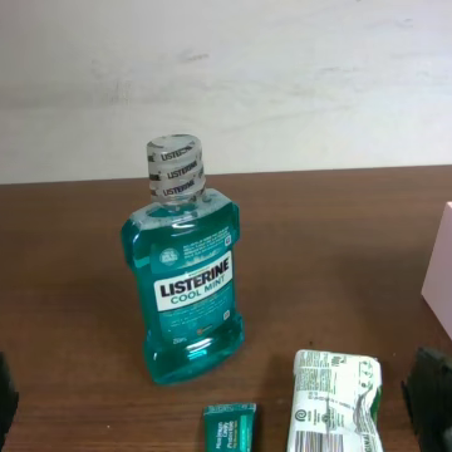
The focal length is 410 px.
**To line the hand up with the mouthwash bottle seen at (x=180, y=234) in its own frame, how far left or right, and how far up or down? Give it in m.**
0.019 meters to the left; 0.036 meters down

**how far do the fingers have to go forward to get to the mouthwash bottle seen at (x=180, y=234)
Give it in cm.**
14.1 centimeters

